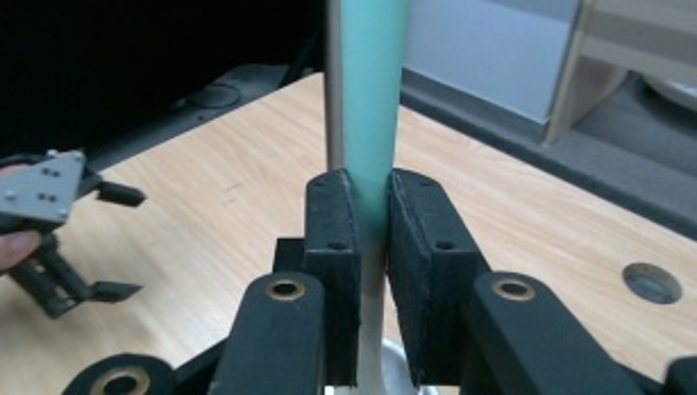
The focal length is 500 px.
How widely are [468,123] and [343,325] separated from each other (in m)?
1.747

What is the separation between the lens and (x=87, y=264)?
497mm

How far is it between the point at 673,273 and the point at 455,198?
21.8 centimetres

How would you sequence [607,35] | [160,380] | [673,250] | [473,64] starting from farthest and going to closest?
1. [473,64]
2. [607,35]
3. [673,250]
4. [160,380]

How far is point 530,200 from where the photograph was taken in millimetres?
566

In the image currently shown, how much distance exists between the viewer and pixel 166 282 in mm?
479

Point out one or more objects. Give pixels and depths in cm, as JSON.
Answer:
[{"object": "spatula", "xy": [366, 53], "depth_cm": 8.4}]

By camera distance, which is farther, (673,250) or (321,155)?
(321,155)

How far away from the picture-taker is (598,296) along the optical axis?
1.526 ft

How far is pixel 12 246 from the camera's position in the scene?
34.1cm

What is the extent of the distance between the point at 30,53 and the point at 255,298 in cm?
142.3

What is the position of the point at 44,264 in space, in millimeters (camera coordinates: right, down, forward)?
(-237, 52, 373)

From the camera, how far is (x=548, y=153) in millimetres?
1624

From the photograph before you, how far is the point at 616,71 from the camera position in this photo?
6.000ft

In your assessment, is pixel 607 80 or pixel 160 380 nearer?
pixel 160 380

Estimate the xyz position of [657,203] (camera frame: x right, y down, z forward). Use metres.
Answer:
(0.874, 0.015, 1.435)

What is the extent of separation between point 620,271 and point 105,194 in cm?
49.0

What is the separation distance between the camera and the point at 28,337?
0.431m
